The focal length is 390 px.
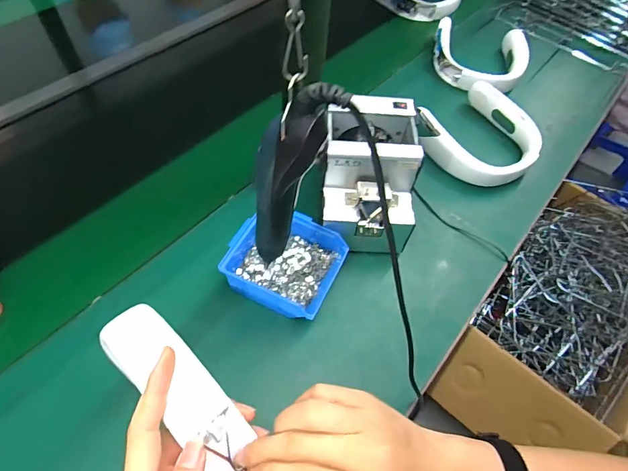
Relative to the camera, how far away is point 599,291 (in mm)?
1110

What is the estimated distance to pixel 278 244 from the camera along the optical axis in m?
0.382

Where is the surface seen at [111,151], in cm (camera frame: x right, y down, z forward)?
(-75.1, -30.9, 143.7)

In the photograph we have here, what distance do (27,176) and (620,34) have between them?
164.6 cm

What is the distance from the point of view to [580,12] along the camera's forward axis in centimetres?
104.1

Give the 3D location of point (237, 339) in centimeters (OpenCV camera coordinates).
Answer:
(-10.7, 14.6, 54.2)

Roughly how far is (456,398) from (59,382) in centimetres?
96.8

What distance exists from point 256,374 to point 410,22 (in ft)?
3.246

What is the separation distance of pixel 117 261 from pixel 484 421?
993 mm

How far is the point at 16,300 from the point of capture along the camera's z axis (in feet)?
1.784

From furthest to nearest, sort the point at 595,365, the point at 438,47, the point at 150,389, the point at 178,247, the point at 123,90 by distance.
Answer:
the point at 123,90
the point at 595,365
the point at 438,47
the point at 178,247
the point at 150,389

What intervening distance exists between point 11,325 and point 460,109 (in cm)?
87.3

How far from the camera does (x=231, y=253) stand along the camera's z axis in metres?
0.500

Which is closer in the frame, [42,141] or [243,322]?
[243,322]

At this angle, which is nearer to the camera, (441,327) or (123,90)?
(441,327)

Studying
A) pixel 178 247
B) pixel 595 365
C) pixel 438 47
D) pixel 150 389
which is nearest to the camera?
pixel 150 389

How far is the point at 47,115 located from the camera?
109.0cm

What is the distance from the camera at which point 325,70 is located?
867 millimetres

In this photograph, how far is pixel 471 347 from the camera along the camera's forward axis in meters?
1.059

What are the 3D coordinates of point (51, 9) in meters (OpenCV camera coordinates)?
(-0.710, -0.614, 1.052)

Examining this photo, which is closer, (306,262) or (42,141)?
(306,262)

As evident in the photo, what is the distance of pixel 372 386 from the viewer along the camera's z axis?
49.1cm

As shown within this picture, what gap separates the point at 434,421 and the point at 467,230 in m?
0.718
